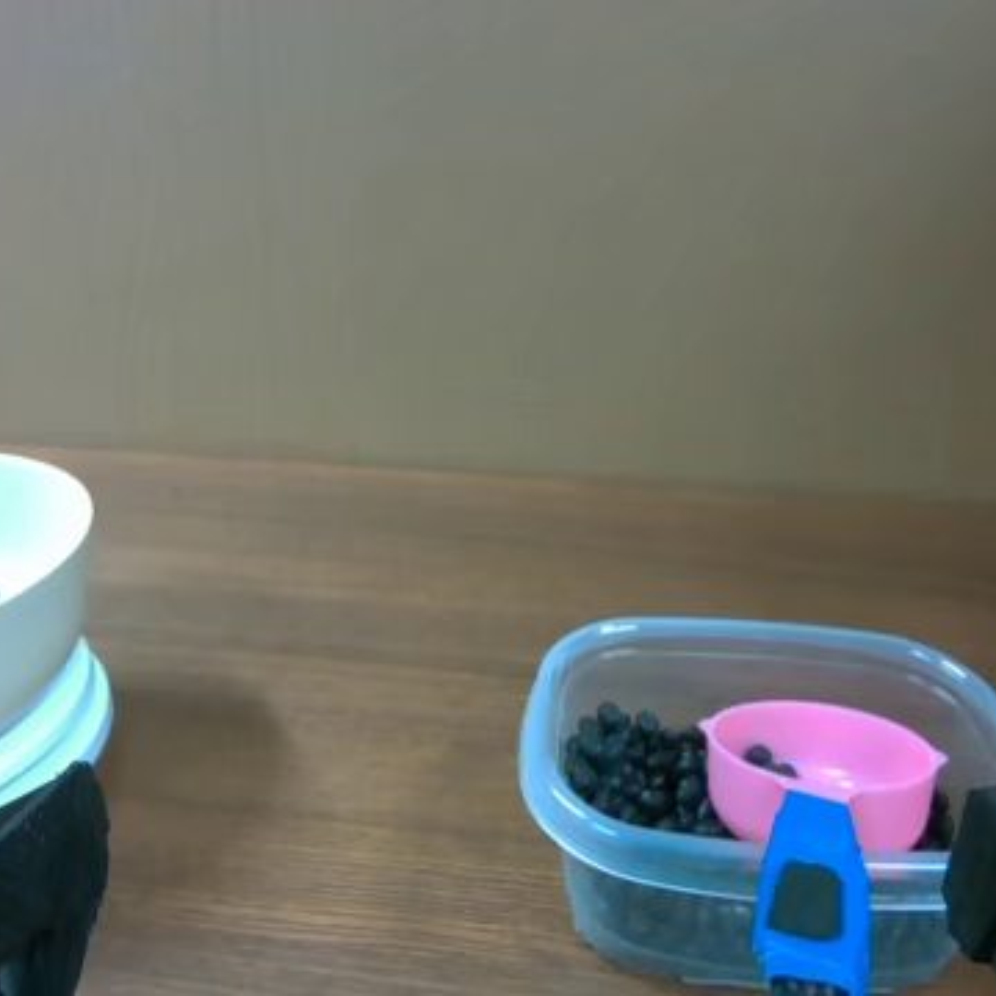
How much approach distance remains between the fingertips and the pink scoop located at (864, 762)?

Approx. 18.0 cm

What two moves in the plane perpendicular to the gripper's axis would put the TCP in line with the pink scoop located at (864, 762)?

11.3 cm to the right / 14.8 cm down

